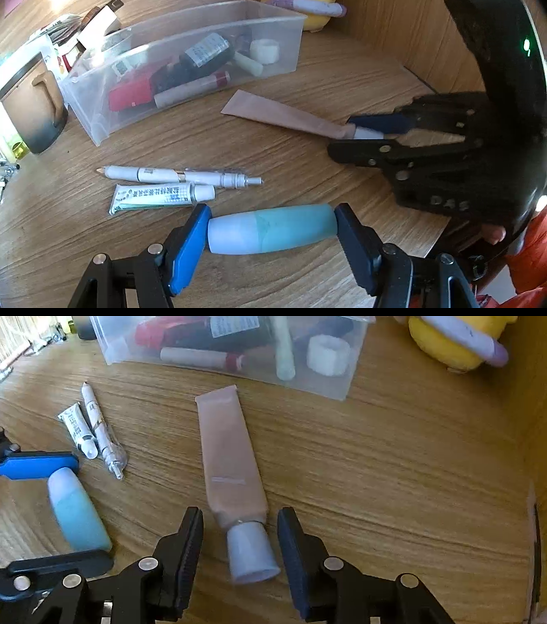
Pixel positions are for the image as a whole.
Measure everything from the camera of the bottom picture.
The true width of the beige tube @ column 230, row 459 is 3.0 cm.
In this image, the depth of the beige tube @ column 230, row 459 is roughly 14.4 cm.
